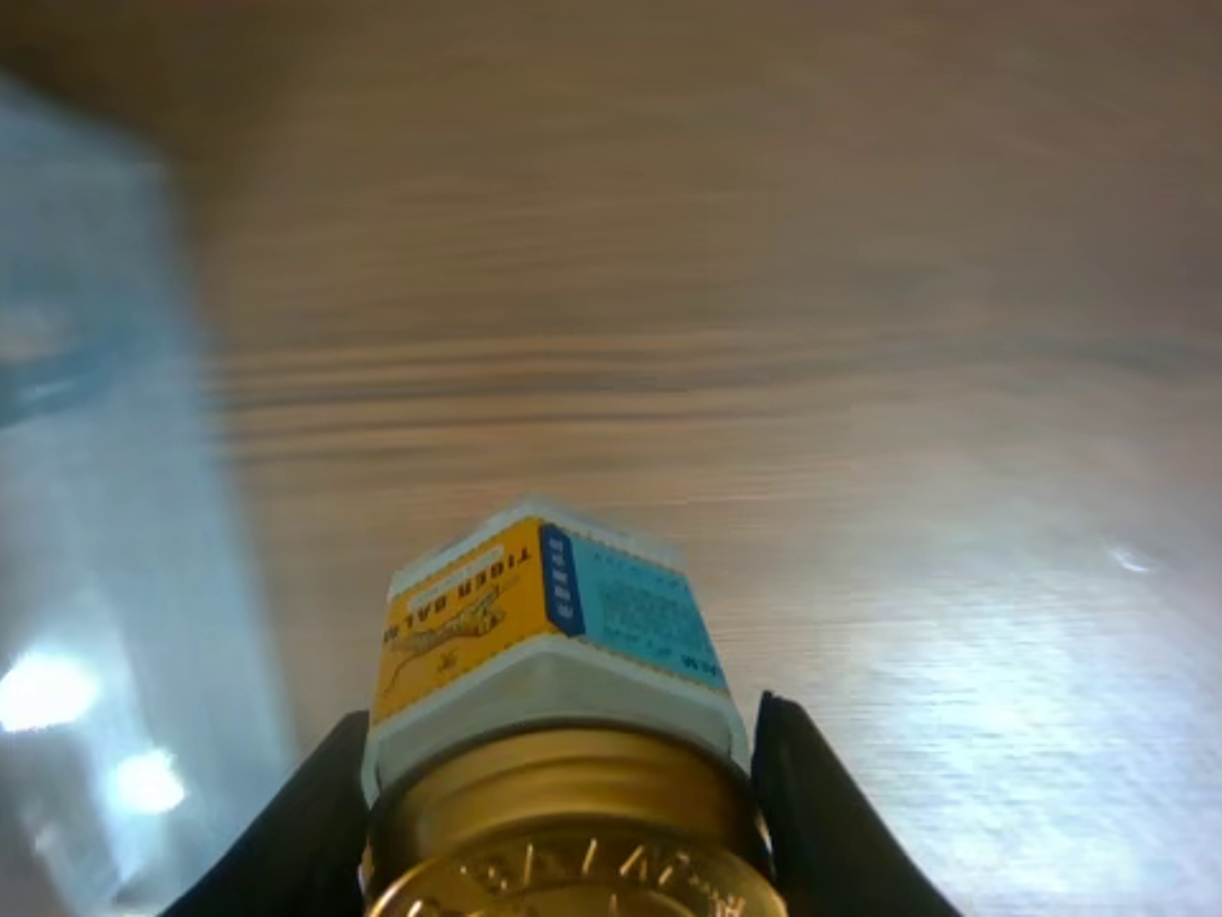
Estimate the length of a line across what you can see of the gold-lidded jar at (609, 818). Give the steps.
Actual size ~ 3.6 cm
Edges: (375, 818), (759, 818)
Apparent size = 759 - 375 = 384 px
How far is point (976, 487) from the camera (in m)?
0.26
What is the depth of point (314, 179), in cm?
25.9
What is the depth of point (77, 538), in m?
0.30
